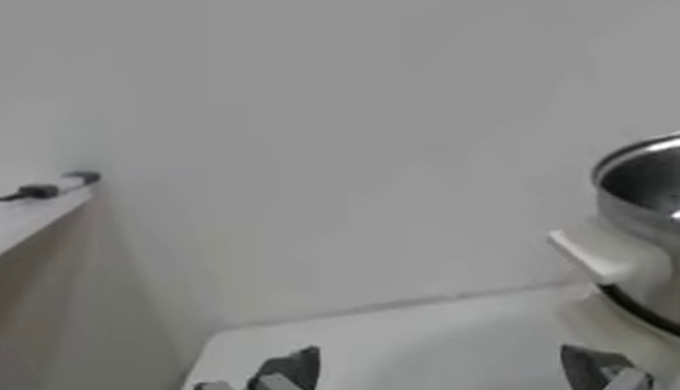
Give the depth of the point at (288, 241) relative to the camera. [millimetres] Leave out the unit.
769
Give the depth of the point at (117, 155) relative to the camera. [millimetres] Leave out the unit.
753
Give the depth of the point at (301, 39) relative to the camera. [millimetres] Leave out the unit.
702
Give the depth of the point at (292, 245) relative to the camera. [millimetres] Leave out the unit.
770
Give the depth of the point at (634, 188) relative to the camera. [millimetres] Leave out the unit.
479
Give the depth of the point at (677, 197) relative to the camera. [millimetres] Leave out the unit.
496
